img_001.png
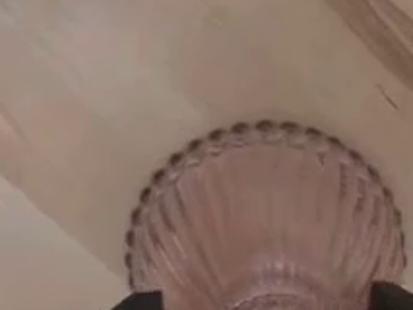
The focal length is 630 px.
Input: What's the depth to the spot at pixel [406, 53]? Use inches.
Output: That's 5.8 inches.
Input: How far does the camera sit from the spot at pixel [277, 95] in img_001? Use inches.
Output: I'd estimate 6.0 inches.
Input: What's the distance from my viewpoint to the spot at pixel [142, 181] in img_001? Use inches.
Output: Somewhere near 6.2 inches.
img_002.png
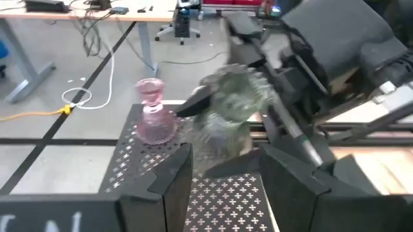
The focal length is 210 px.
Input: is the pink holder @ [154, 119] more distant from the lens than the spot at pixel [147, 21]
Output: no
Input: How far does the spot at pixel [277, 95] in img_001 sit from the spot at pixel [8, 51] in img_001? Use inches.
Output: Just about 2.6 inches.
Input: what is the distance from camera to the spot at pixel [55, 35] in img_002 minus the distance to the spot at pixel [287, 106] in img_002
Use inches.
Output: Depth difference is 115.3 inches.
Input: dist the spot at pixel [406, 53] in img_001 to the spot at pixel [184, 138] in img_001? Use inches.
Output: Just about 2.2 inches.
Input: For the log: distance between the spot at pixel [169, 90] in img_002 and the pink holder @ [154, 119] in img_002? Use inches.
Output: Just about 74.6 inches.
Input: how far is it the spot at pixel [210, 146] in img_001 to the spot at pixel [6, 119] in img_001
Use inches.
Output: They're about 2.0 inches apart.
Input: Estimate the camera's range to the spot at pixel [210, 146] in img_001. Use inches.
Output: Its depth is about 5.9 inches.
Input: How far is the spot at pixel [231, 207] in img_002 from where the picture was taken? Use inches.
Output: It's roughly 9.9 inches from the lens.
